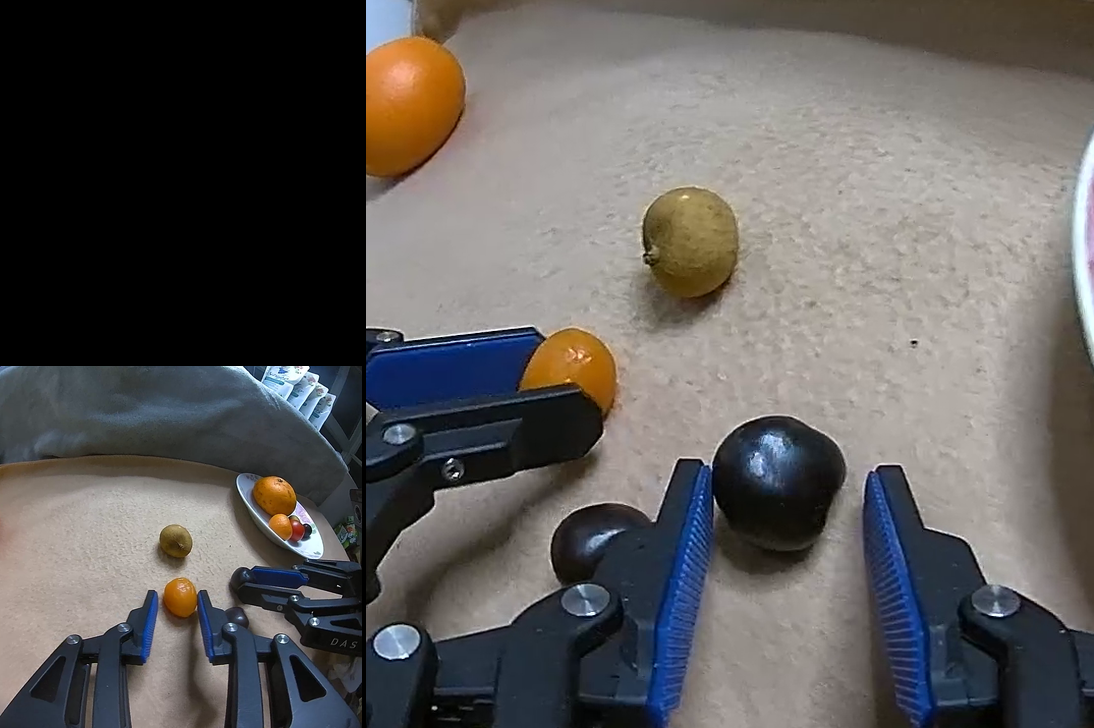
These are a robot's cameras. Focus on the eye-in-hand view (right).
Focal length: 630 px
To grasp the dark round fruit located at column 779, row 480, the gripper must open about 25 millimetres.
The camera is separated from the dark round fruit located at column 779, row 480 by 113 millimetres.
